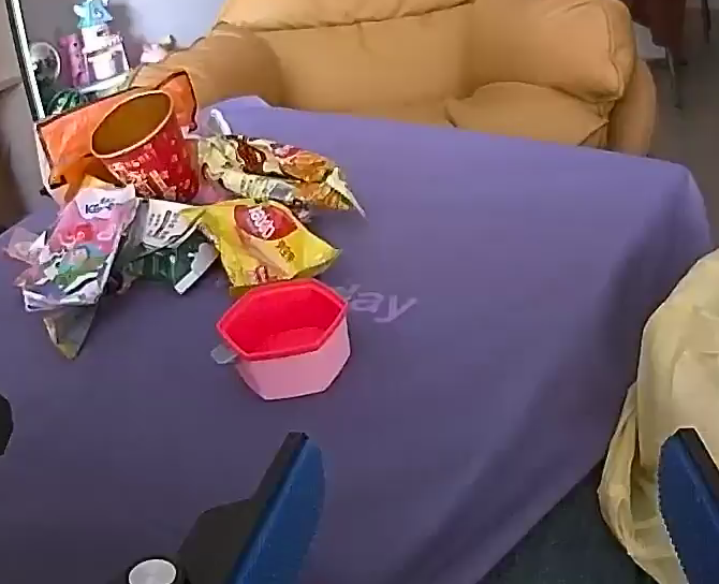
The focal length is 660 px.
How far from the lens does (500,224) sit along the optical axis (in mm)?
463

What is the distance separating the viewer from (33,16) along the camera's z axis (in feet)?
6.874

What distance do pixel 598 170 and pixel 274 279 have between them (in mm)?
282

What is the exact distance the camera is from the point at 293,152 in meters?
0.489

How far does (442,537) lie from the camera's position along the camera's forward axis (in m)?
0.257

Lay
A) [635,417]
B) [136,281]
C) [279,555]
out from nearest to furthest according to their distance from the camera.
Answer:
[279,555], [635,417], [136,281]

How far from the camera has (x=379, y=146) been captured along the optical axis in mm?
629

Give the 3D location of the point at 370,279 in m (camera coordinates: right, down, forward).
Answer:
(0.007, -0.008, 0.428)

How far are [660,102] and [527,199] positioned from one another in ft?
7.564

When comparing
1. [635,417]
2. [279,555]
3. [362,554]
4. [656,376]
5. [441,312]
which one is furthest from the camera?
[441,312]

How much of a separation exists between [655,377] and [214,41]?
91.8 centimetres

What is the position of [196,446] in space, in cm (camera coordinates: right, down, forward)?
(-8.4, 7.6, 32.2)

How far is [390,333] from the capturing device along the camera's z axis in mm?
377

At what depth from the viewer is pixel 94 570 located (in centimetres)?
26.3

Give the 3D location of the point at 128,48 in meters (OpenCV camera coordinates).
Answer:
(-0.996, -0.982, 2.518)

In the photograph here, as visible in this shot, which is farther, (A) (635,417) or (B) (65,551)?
(A) (635,417)

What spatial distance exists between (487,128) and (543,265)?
406mm

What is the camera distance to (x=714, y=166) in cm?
183.9

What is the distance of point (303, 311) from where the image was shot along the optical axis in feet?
1.243

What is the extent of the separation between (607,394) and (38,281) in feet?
1.217

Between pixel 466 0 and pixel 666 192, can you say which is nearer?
pixel 666 192

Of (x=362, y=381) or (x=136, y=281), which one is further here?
(x=136, y=281)

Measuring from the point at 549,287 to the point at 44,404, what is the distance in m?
0.318
